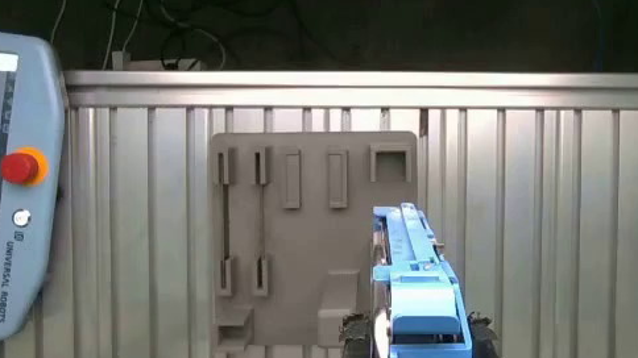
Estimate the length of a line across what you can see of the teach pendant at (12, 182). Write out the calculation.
Physical size ≈ 28.6 cm
Opposite edges: (12, 34), (12, 333)
Size in the image = 333 − 34 = 299 px
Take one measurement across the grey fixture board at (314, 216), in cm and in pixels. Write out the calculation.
Physical size ≈ 21.6 cm
Opposite edges: (313, 133), (316, 345)
Size in the image = √((316 − 313)² + (345 − 133)²) = 212 px
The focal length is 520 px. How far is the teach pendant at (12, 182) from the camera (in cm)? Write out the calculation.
Distance from the camera = focal length × physical size ÷ size in the image = 520 × 28.6 ÷ 299 = 49.7 cm
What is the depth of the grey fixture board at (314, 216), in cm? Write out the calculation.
Distance from the camera = focal length × physical size ÷ size in the image = 520 × 21.6 ÷ 212 = 53.0 cm
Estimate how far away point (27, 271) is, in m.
0.494
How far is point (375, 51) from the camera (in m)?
1.348
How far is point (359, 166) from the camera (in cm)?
52.2
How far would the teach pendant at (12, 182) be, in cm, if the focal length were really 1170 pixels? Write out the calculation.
Distance from the camera = focal length × physical size ÷ size in the image = 1170 × 28.6 ÷ 299 = 111.9 cm
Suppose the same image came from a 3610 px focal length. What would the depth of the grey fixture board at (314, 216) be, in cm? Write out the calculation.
Distance from the camera = focal length × physical size ÷ size in the image = 3610 × 21.6 ÷ 212 = 367.8 cm
